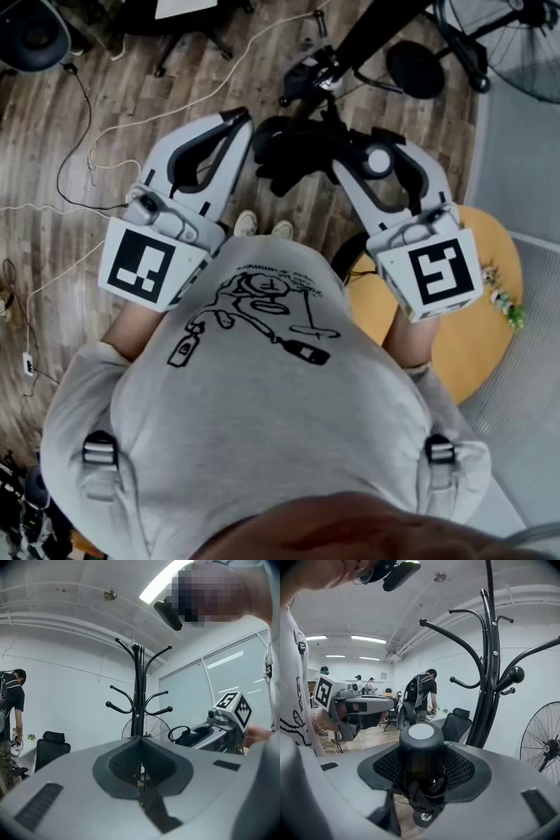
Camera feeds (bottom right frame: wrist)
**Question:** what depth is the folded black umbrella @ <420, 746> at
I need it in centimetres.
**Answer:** 7.7 cm.

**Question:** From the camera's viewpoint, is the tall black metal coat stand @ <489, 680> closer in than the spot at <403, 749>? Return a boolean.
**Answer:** False

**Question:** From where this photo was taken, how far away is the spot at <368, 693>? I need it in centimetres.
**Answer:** 409.6 cm.

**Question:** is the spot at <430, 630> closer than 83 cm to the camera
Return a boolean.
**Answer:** False

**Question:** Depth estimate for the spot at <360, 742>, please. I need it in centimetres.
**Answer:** 159.4 cm.

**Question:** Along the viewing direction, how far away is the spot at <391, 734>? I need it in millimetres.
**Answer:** 2186 mm.

